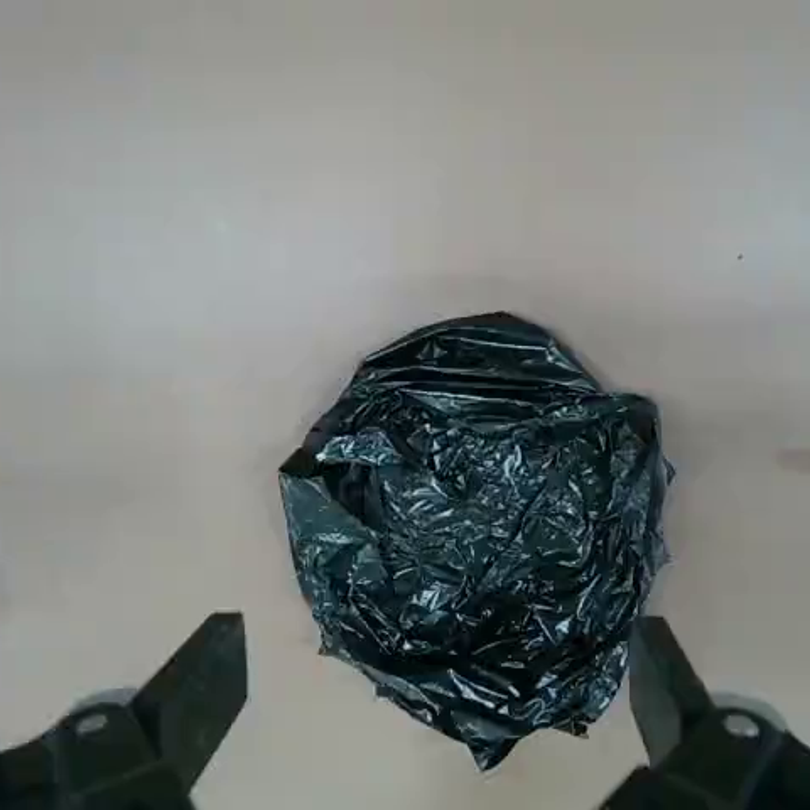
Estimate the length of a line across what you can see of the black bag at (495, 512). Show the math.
Actual span ≈ 32.7 cm
Edge pixels: (376, 682), (591, 377)
Span in pixels = √((591 − 376)² + (682 − 377)²) = 373 px
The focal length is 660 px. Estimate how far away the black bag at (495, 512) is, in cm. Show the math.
Depth = focal length × actual span / span in pixels = 660 × 32.7 / 373 = 57.9 cm
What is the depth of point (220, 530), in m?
0.604
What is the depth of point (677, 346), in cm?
57.5
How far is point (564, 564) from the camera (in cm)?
60.1
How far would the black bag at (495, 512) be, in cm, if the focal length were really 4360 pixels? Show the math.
Depth = focal length × actual span / span in pixels = 4360 × 32.7 / 373 = 382.2 cm
